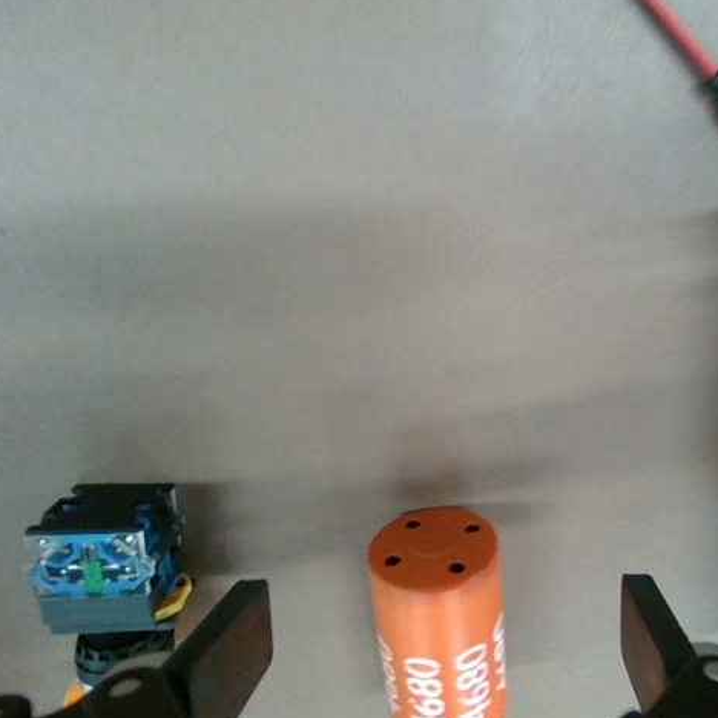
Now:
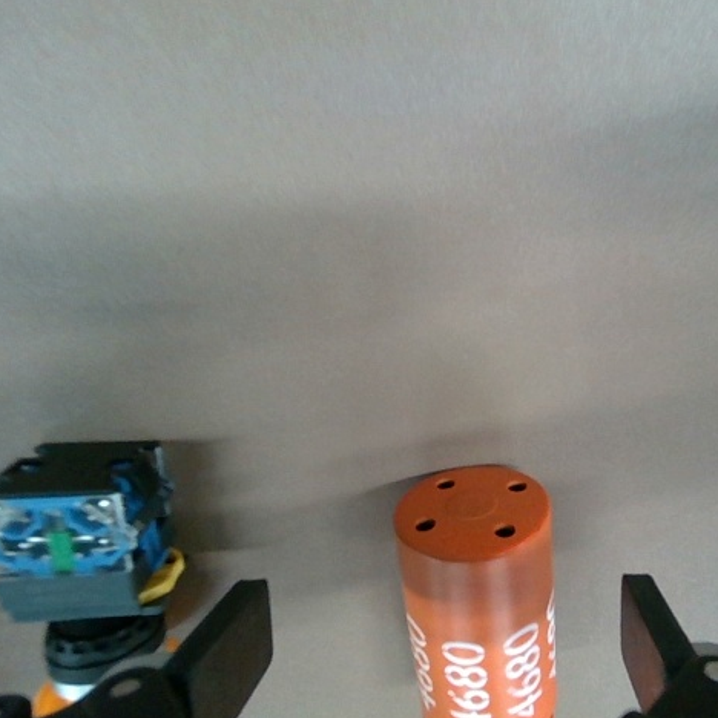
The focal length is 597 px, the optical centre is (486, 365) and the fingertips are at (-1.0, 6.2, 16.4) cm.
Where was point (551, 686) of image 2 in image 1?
[499, 697]
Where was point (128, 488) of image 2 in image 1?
[148, 525]
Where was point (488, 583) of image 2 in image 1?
[443, 611]
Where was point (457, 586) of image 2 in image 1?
[418, 612]
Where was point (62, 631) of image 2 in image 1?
[90, 642]
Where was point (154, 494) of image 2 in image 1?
[169, 529]
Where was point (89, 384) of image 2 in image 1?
[115, 429]
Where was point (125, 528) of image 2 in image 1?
[145, 559]
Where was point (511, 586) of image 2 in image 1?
[463, 613]
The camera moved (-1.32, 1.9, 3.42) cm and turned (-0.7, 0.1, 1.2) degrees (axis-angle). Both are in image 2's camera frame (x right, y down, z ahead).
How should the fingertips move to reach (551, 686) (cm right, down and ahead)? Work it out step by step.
In image 1: (499, 697)
Lens distortion: small
Without the rotation = (499, 697) rotated by (0.7, -0.1, -1.2) degrees = (505, 687)
Disparity in x = 505 - 551 = -46 px
Pixels from centre = 505 - 486 = 19 px
Depth = (focal length × move right - pixels from centre × move ahead) / disparity = (597 × (-1.32) - 19 × 3.42) / (-46) = (-788.04 - 64.98) / (-46) = -853.02 / (-46) = 18.5 cm
Right of the camera = (x - centre x) × depth / focal length = (551 - 486) × 18.5 / 597 = 2.0 cm
Down from the camera = (y - centre y) × depth / focal length = (686 - 365) × 18.5 / 597 = 9.9 cm
From the fingertips = (right, down, depth) - fingertips = (2.0, 9.9, 18.5) - (-1.0, 6.2, 16.4) = (3.0, 3.7, 2.1) cm
Would the fingertips close on that exact spot? no
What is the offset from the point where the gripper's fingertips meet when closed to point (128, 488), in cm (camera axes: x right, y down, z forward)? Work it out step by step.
In image 1: (148, 525)
Lens distortion: small
Without the rotation = (148, 525) rotated by (0.7, -0.1, -1.2) degrees = (151, 524)
Disparity in y = 524 - 488 = 36 px
Pixels from centre = 524 - 365 = 159 px
Depth = (focal length × move down - pixels from centre × move ahead) / disparity = (597 × 1.9 - 159 × 3.42) / 36 = (1134.3 - 543.78) / 36 = 590.52 / 36 = 16.4 cm
Right of the camera = (x - centre x) × depth / focal length = (128 - 486) × 16.4 / 597 = -9.8 cm
Down from the camera = (y - centre y) × depth / focal length = (488 - 365) × 16.4 / 597 = 3.4 cm
From the fingertips = (right, down, depth) - fingertips = (-9.8, 3.4, 16.4) - (-1.0, 6.2, 16.4) = (-8.8, -2.8, 0.0) cm
Would the fingertips close on that exact spot? no
